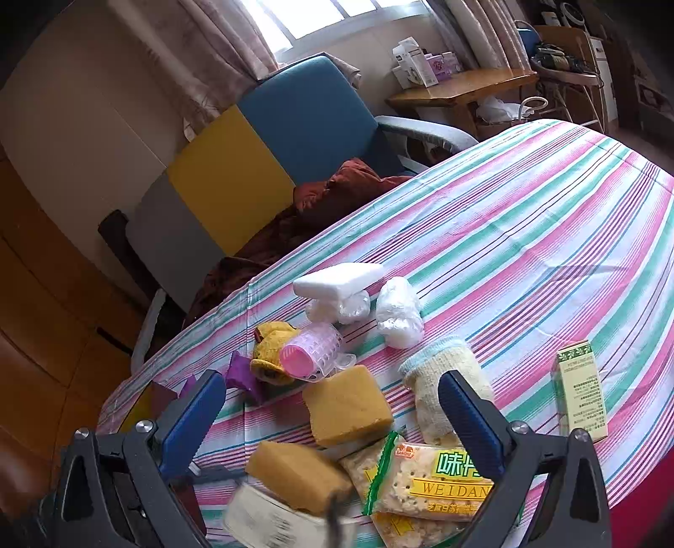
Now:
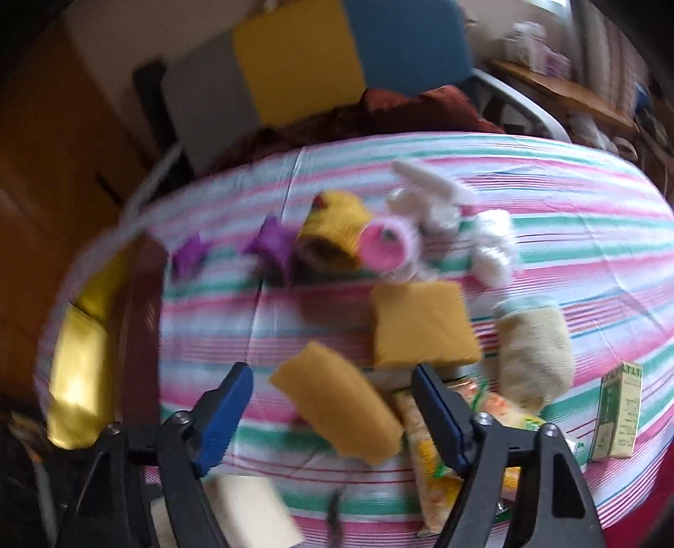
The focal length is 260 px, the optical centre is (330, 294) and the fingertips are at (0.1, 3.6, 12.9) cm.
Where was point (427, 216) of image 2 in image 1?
[337, 314]
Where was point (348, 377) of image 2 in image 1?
[292, 459]
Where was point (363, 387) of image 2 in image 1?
[310, 462]
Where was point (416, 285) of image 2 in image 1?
[332, 378]
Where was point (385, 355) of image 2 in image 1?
[316, 437]
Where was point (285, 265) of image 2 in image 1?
[252, 388]
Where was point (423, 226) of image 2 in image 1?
[338, 322]
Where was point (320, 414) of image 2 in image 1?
[276, 485]
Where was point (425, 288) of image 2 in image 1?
[337, 378]
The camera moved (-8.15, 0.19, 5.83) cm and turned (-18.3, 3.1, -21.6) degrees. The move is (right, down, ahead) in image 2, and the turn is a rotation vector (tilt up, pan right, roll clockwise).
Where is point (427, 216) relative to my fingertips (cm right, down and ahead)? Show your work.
Match in image 1: (337, 314)
Lens distortion: too large to triangulate
Depth: about 20.1 cm
Right of the camera: about 8.2 cm
Down from the camera: about -6.6 cm
From the fingertips = (right, down, depth) - fingertips = (8.2, -6.6, 20.1) - (0.1, 3.6, 12.9) = (8.1, -10.2, 7.2) cm
If I closed now, would that point be between the fingertips? no
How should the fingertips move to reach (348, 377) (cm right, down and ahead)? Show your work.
Match in image 1: (292, 459)
Lens distortion: too large to triangulate
Depth: about 12.3 cm
Right of the camera: about 0.9 cm
Down from the camera: about 4.1 cm
From the fingertips = (right, down, depth) - fingertips = (0.9, 4.1, 12.3) - (0.1, 3.6, 12.9) = (0.8, 0.5, -0.6) cm
If I closed now, would that point be between the fingertips? yes
